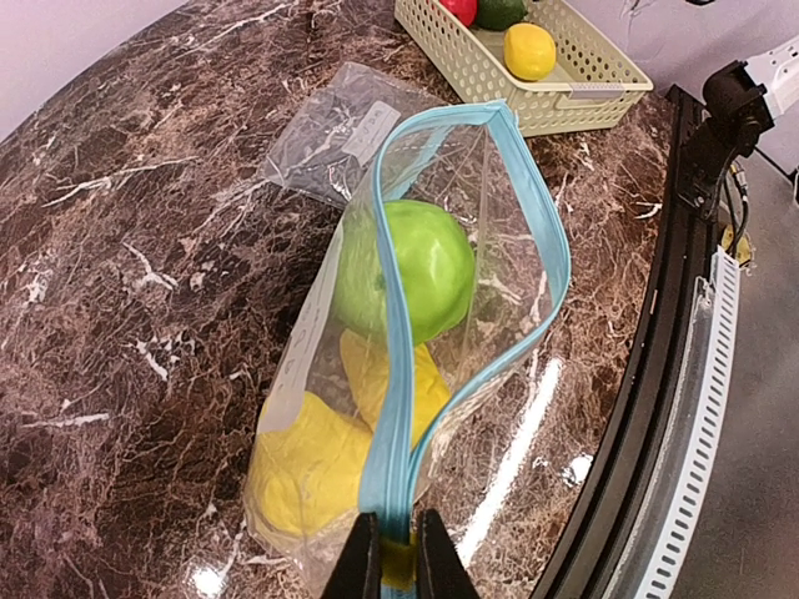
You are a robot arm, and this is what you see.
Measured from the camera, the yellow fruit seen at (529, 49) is 16.3 in away.
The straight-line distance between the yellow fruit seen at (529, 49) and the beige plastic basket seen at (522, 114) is 4.9 in.
